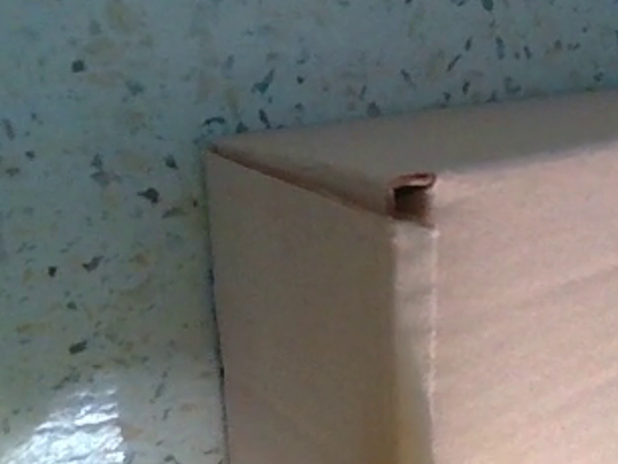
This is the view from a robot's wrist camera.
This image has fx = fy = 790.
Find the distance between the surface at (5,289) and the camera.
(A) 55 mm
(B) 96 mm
B
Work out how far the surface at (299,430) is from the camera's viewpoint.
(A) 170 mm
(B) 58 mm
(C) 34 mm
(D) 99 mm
D
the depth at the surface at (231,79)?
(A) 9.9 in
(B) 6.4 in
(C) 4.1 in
C
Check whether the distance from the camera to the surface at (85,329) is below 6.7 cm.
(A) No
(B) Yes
A
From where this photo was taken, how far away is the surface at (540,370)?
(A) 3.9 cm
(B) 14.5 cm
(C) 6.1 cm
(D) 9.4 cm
D
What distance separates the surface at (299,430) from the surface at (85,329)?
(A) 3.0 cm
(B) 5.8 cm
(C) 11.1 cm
A
